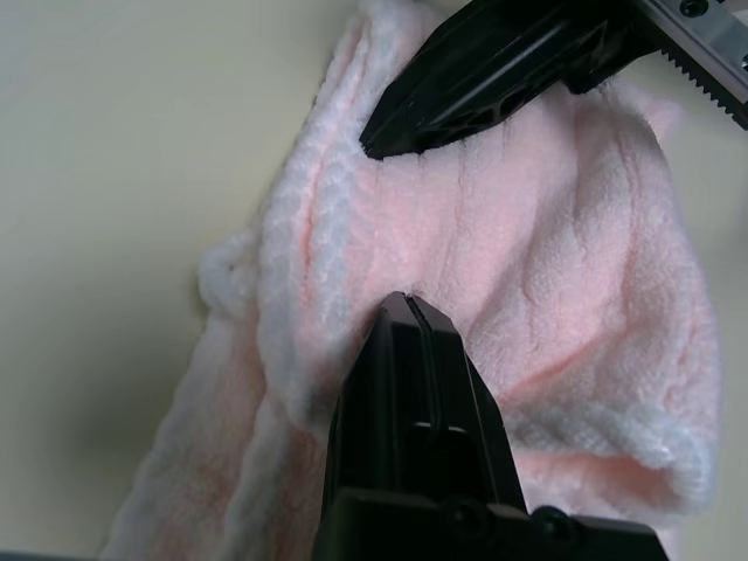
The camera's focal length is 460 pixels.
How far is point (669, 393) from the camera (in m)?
0.121
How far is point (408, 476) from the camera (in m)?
0.080
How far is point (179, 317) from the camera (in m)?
0.144
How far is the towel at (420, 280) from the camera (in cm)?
13.9
